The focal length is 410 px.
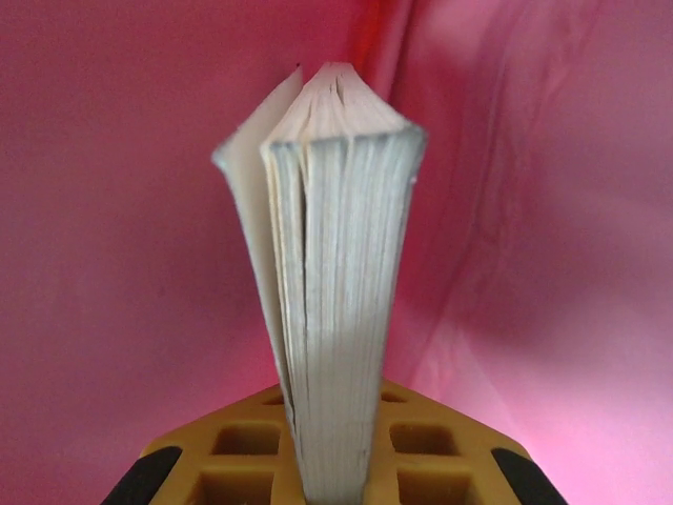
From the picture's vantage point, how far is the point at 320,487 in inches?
2.09

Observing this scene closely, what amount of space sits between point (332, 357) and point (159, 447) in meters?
0.04

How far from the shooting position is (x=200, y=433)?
67 mm

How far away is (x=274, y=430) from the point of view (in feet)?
0.23

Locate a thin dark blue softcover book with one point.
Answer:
[338,253]

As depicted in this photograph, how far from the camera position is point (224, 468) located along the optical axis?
0.193 ft

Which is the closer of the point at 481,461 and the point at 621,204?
the point at 481,461

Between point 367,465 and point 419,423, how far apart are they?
0.65 inches

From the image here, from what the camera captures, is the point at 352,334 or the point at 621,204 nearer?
the point at 352,334

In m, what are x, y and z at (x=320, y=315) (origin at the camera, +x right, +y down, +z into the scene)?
(-0.002, 0.007, 0.048)

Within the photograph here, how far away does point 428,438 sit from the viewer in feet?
0.23

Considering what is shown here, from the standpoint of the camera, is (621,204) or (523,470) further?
(621,204)

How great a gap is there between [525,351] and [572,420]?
24 millimetres

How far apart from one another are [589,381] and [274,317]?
0.11 metres

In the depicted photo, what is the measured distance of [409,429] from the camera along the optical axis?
0.07m

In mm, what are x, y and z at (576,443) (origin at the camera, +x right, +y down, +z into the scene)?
(74, 60, 126)

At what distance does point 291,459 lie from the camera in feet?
0.20

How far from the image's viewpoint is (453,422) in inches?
2.76
